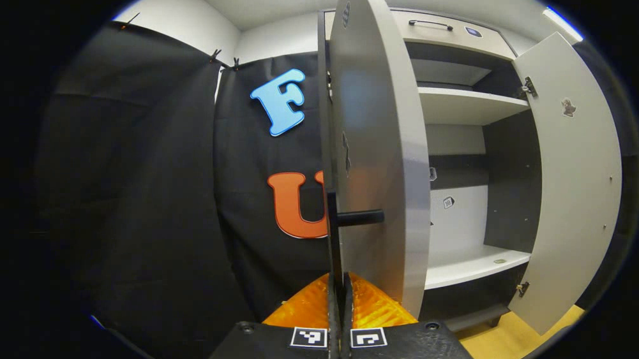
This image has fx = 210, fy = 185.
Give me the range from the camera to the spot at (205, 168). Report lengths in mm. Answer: 730
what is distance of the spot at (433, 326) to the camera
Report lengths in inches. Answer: 2.0
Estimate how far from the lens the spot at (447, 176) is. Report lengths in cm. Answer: 52.2
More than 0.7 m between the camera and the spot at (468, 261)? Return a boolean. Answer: false
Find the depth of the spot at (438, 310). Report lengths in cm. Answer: 41.1
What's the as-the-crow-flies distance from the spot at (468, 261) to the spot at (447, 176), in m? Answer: 0.289
